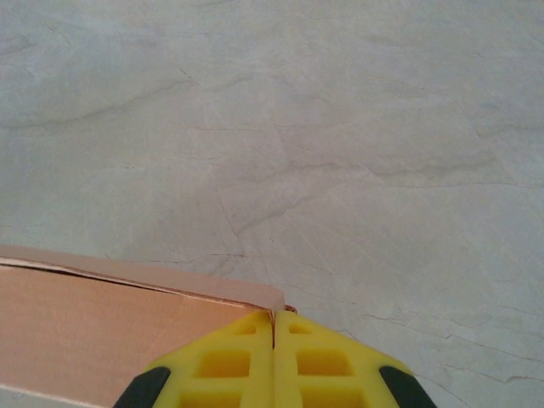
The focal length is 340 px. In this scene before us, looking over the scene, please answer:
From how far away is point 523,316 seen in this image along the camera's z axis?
0.198m

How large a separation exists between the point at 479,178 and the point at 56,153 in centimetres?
34.7

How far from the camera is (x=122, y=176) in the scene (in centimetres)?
27.5

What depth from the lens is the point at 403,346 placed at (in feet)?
0.646

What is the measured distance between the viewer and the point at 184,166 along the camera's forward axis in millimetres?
273

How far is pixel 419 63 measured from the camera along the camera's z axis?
0.301 m

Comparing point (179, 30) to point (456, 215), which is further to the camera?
point (179, 30)

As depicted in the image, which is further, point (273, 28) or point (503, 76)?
point (273, 28)

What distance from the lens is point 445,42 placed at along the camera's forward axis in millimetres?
311

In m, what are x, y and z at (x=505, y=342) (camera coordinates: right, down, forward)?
(0.138, 0.080, 0.192)

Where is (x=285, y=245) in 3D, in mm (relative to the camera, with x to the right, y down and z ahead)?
(12, 28, 233)

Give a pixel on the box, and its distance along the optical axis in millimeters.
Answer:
(103, 332), 108 millimeters

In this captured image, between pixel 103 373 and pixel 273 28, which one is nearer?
pixel 103 373

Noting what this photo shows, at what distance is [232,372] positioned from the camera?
0.074 metres

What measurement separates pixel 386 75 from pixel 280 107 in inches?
3.95

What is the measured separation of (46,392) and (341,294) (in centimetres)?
16.0

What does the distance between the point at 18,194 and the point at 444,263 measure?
0.333 m

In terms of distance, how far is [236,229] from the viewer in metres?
0.242
